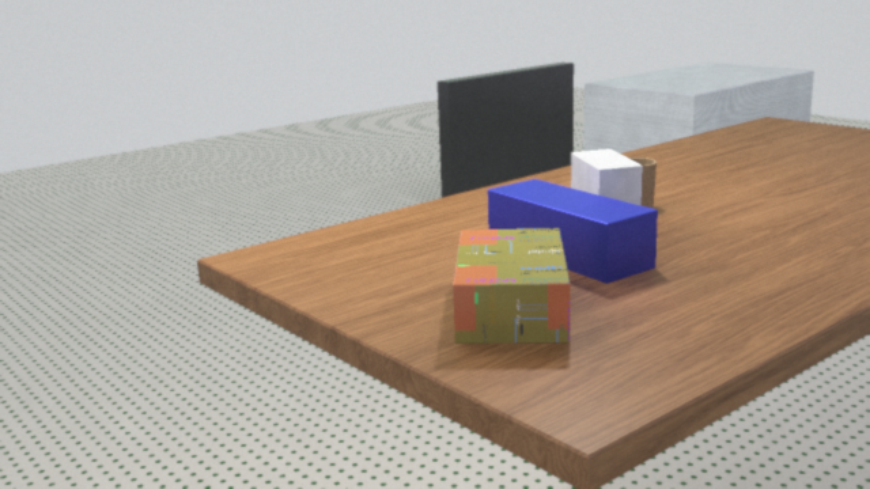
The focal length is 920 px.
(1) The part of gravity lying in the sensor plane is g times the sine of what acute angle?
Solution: Approximately 72 degrees
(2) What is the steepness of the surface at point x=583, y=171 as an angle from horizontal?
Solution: Approximately 90 degrees
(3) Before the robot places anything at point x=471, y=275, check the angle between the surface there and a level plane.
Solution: Approximately 0 degrees
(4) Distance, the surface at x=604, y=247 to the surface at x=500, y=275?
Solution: Approximately 6 inches
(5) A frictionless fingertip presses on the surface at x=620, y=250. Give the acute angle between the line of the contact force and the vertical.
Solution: Approximately 90 degrees
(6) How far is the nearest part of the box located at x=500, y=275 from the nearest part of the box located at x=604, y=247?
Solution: Approximately 1 inch
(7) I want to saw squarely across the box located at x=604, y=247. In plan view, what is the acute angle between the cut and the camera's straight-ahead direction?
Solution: Approximately 54 degrees
